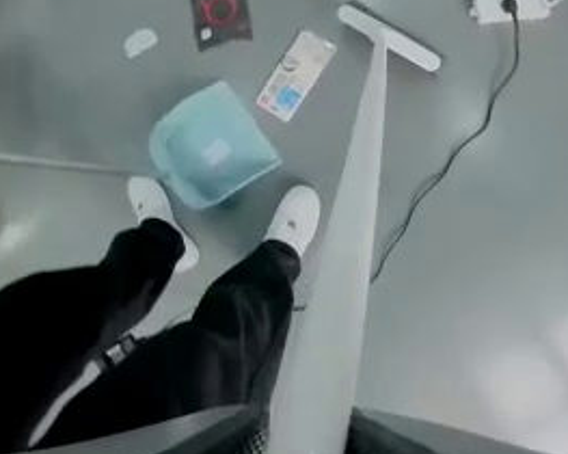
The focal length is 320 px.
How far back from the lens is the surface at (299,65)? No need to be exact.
Close to 74 centimeters.
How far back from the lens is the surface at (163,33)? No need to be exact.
Close to 78 centimeters.
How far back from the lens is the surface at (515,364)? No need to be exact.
Close to 78 centimeters.
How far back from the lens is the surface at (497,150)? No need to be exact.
Close to 69 centimeters.
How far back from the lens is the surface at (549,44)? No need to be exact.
Close to 61 centimeters.
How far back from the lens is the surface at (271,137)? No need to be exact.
Close to 79 centimeters.
